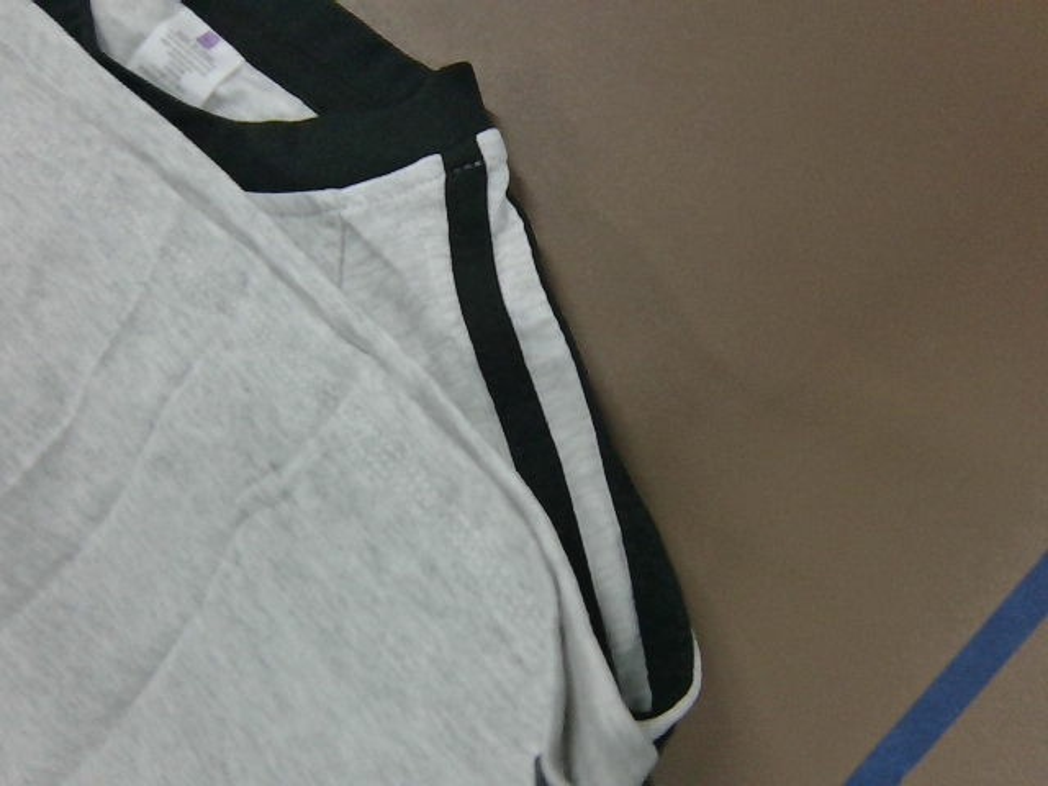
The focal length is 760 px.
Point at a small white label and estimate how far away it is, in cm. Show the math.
Pixel: (184, 56)
Endpoints: (162, 87), (212, 30)
Apparent span = √((212 - 162)² + (87 - 30)²) = 76 px
Actual span ≈ 2.2 cm
Distance from the camera = focal length × actual span / apparent span = 760 × 2.2 / 76 = 22.0 cm
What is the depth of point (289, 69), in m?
0.22
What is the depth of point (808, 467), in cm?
19.6
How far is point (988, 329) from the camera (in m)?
0.19
